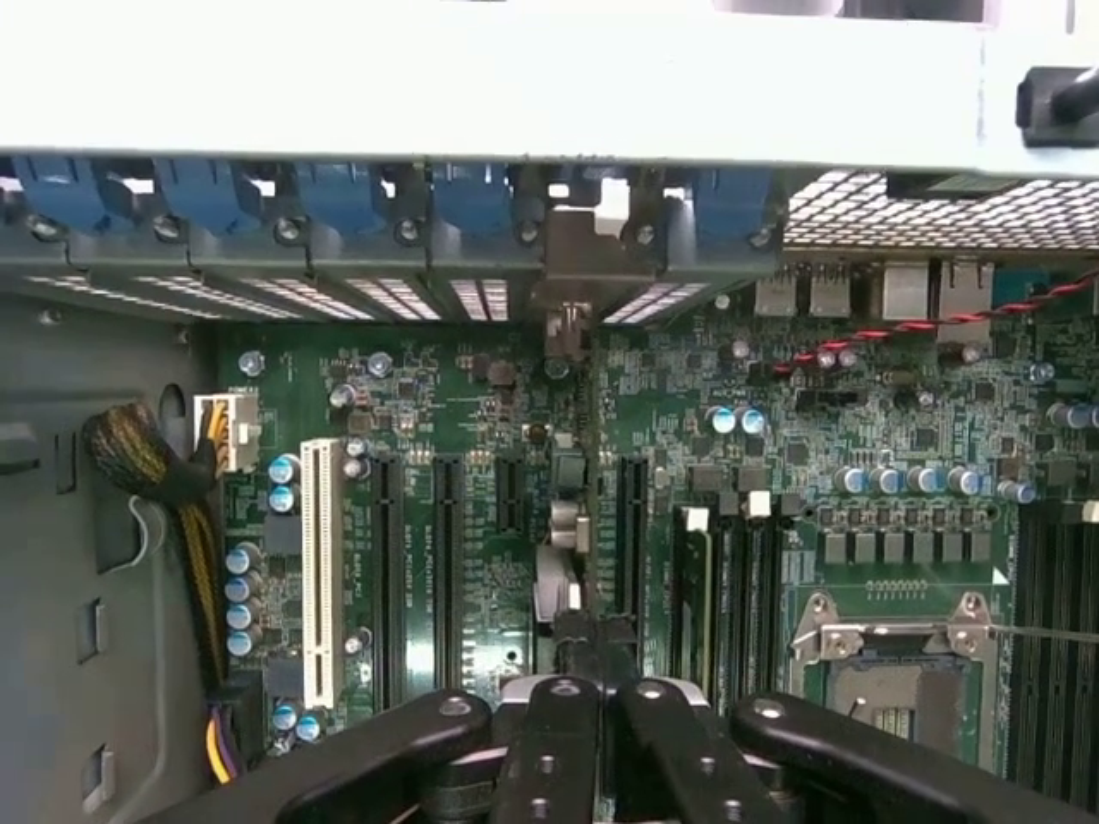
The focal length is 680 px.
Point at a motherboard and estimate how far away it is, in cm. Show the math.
Pixel: (799, 527)
Edge pixels: (226, 517), (1017, 537)
Apparent span = √((1017 - 226)² + (537 - 517)²) = 791 px
Physical span ≈ 27.5 cm
Distance from the camera = focal length · physical span / apparent span = 680 · 27.5 / 791 = 23.6 cm
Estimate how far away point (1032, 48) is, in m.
0.080
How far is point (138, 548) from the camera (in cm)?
18.7
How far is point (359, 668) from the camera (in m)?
0.225
